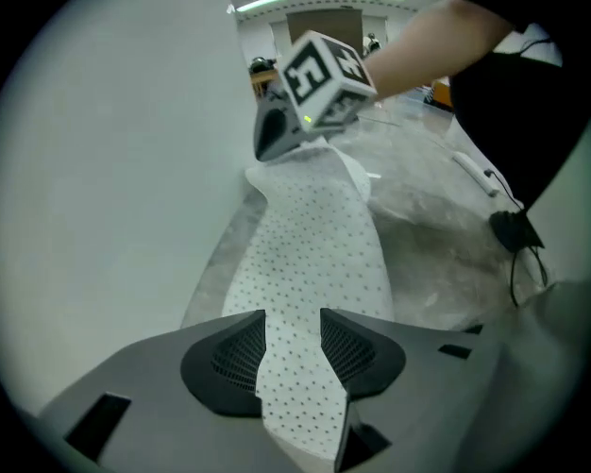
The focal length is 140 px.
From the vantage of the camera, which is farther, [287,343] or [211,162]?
[211,162]

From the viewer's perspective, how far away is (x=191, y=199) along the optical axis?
0.194m

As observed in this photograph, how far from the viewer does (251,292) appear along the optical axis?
20.0 cm

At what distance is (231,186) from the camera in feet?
0.918

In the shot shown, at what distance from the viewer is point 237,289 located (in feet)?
0.682

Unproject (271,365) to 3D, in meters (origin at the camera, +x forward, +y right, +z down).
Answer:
(0.142, -0.030, 0.163)

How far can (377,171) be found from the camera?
1.107 ft

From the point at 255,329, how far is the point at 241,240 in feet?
0.690

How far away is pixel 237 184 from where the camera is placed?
29.7 cm

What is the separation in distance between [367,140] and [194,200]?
58.6cm

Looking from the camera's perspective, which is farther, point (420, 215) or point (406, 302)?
point (420, 215)

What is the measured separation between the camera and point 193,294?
21.0 cm

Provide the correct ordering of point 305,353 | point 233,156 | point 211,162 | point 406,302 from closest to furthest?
point 305,353, point 406,302, point 211,162, point 233,156

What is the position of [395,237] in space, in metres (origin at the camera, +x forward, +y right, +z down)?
(0.229, 0.179, 0.001)

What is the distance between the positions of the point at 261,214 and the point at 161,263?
20.1cm

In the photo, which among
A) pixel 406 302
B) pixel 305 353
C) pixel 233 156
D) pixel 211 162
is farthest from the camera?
pixel 233 156

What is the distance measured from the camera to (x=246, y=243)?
26.2 cm

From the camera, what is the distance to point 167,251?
164 mm

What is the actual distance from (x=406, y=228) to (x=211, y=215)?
0.367 metres

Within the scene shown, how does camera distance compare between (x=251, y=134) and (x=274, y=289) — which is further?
(x=251, y=134)

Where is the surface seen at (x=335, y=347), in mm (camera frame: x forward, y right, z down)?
(72, 25, 67)

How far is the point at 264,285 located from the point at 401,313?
20.6 centimetres
